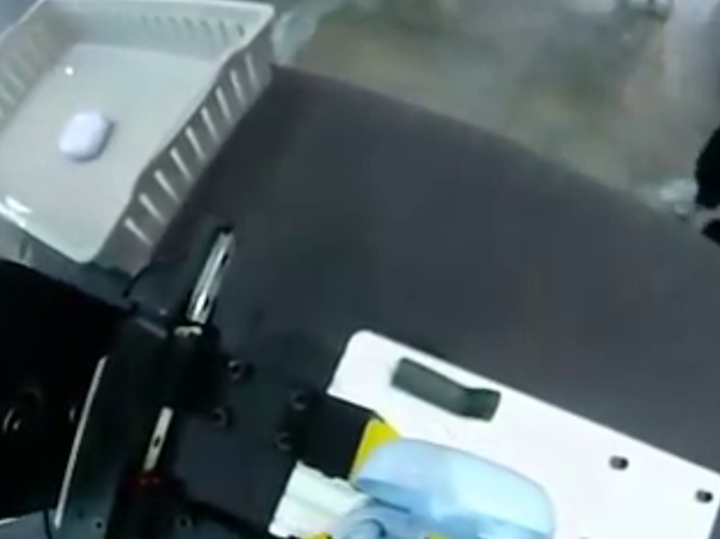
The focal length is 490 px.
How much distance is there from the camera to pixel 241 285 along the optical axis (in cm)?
34.4

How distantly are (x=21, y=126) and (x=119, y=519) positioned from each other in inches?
20.19

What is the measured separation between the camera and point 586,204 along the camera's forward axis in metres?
0.346

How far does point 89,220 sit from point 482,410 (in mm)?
351

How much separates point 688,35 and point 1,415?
194.6 cm

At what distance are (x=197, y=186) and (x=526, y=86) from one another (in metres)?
1.117

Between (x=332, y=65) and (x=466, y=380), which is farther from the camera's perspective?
(x=332, y=65)

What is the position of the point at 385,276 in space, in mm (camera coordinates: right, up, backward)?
(17, -5, -337)

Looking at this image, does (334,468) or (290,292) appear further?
(290,292)

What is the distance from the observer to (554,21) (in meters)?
1.330

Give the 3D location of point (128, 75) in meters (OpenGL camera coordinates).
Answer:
(-0.238, 0.211, -0.442)

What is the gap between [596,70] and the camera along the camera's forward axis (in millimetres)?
1248

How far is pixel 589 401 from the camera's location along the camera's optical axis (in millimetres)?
294

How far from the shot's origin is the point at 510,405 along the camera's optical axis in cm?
29.2

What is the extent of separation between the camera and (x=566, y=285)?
12.75 inches

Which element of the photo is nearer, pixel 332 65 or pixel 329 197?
pixel 329 197

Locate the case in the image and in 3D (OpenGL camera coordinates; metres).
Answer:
(457, 496), at (0.021, -0.048, -0.096)

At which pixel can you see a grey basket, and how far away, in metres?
(140, 54), 0.452 metres

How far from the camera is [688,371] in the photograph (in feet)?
0.962
